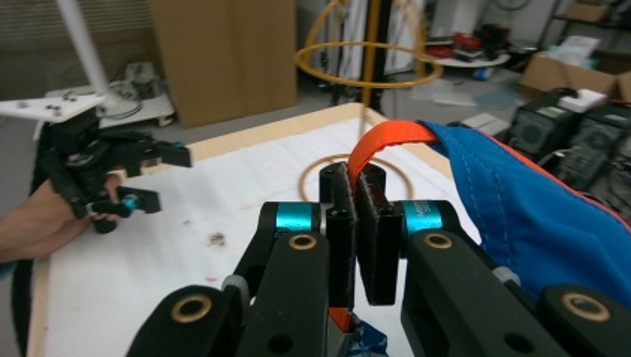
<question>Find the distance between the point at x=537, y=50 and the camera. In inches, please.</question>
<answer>The point at x=537, y=50 is at a depth of 100 inches.</answer>
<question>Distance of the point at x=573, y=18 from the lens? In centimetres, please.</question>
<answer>In camera coordinates, the point at x=573, y=18 has a depth of 233 centimetres.</answer>
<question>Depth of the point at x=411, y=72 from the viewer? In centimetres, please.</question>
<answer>From the viewpoint of this photo, the point at x=411, y=72 is 262 centimetres away.</answer>
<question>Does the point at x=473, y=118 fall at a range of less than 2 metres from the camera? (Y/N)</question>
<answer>Y</answer>
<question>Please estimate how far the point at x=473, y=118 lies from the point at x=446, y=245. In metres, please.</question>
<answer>The direct distance between the point at x=473, y=118 and the point at x=446, y=245 works out to 1.88 metres.</answer>
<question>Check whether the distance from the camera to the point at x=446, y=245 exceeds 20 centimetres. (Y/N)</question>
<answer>N</answer>
